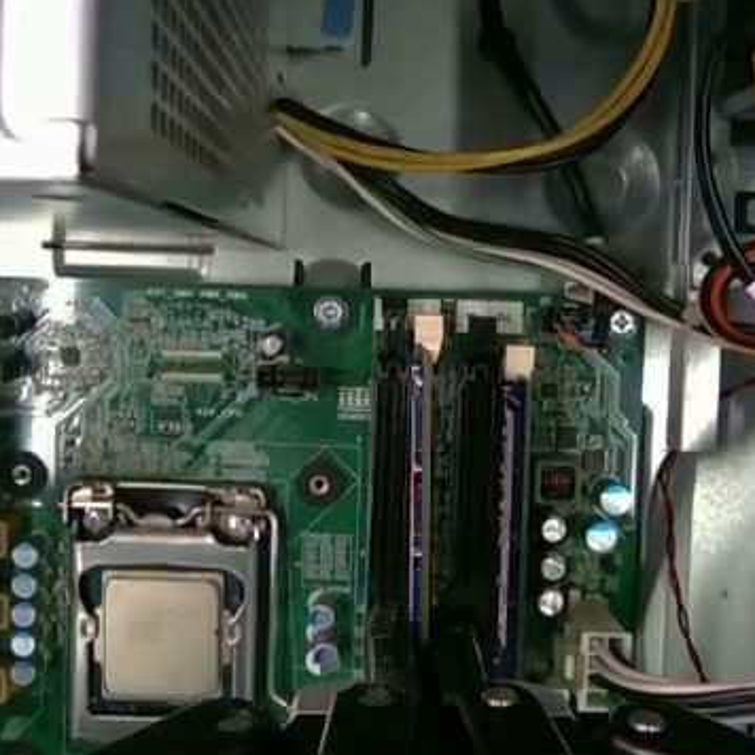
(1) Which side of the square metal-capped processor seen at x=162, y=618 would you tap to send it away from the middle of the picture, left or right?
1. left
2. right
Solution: 2.
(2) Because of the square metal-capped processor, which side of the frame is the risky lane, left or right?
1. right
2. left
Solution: 2.
